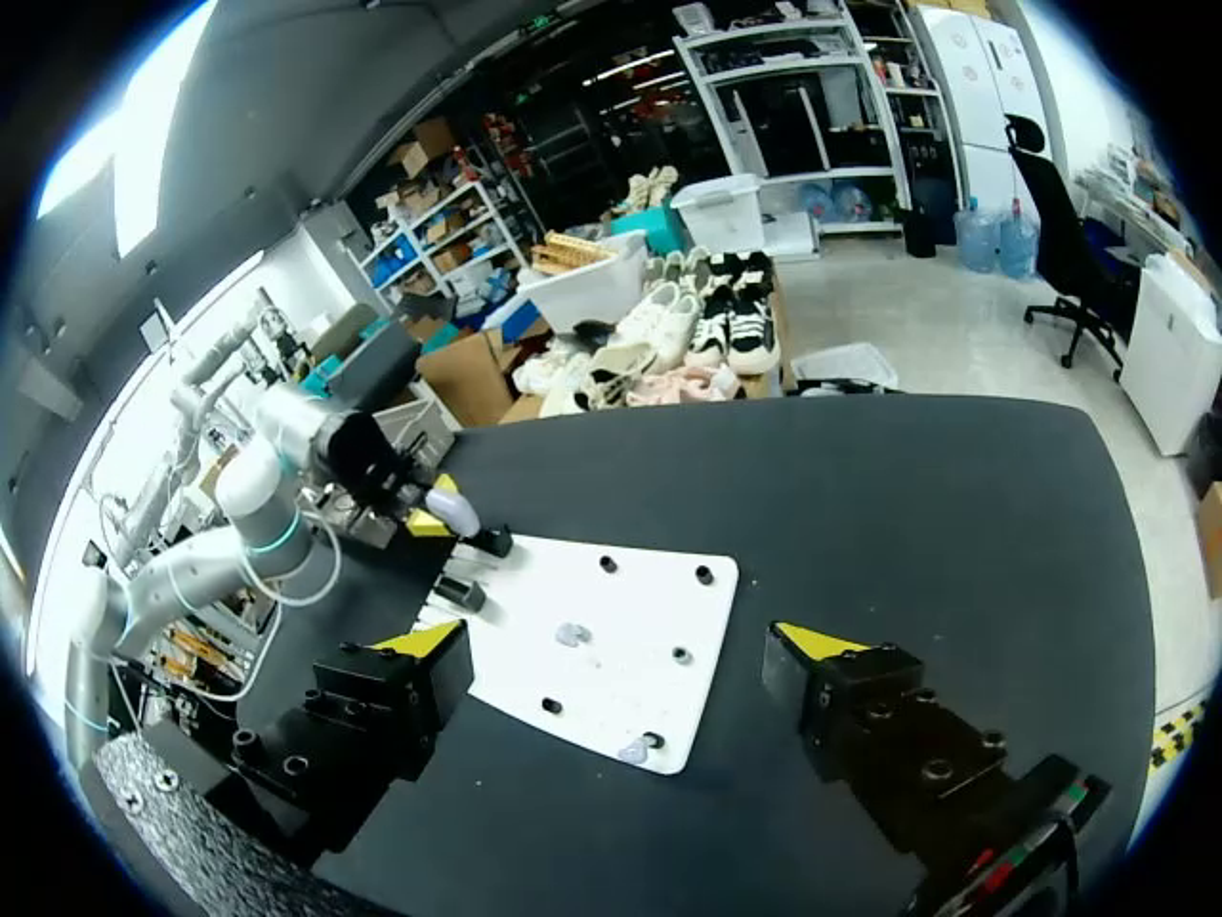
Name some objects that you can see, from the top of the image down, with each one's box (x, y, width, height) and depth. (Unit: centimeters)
1. white plastic bin: [672, 174, 94, 78]; 108.4 cm
2. teal storage box: [609, 201, 76, 55]; 121.1 cm
3. cardboard box: [426, 212, 40, 31]; 293.6 cm
4. white plastic bin: [517, 231, 130, 101]; 114.1 cm
5. cardboard box: [433, 243, 39, 30]; 331.0 cm
6. white sneaker: [609, 283, 71, 63]; 95.8 cm
7. black and white sneaker: [684, 285, 51, 84]; 84.7 cm
8. black and white sneaker: [726, 290, 53, 86]; 77.6 cm
9. white sneaker: [649, 294, 54, 79]; 92.3 cm
10. cardboard box: [418, 334, 96, 92]; 161.6 cm
11. white board: [416, 535, 323, 239]; 27.0 cm

